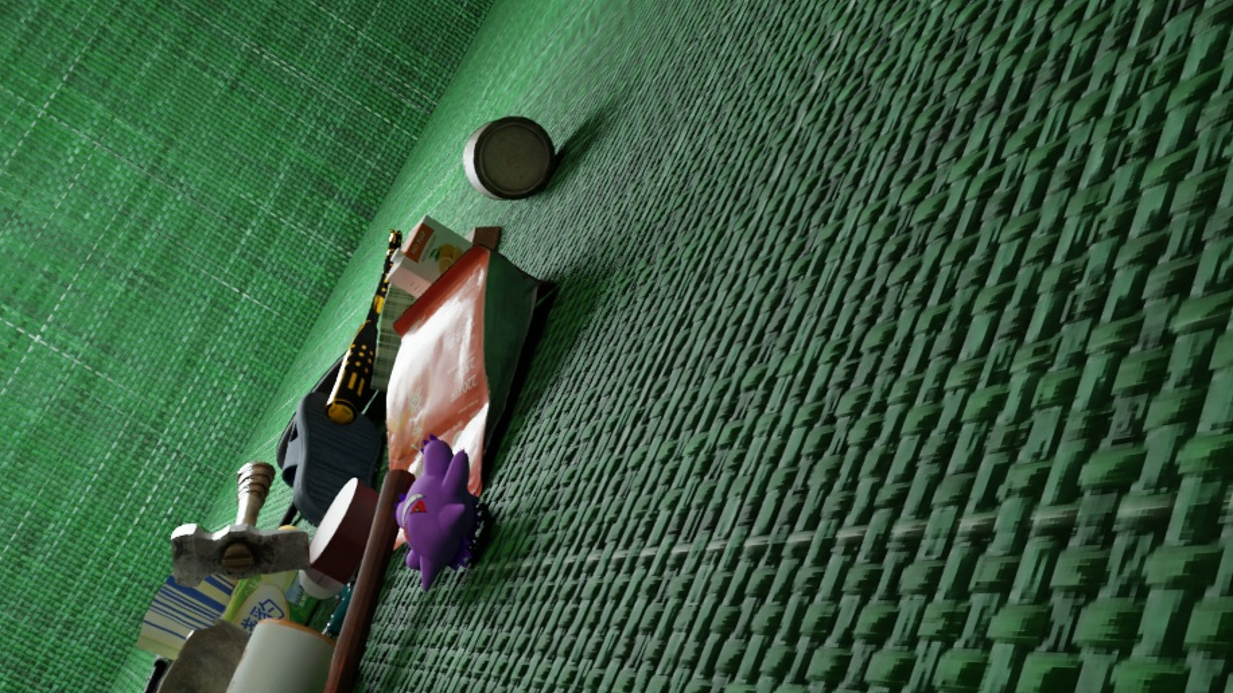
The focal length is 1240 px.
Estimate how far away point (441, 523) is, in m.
0.826
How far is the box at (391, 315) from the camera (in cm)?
147.1
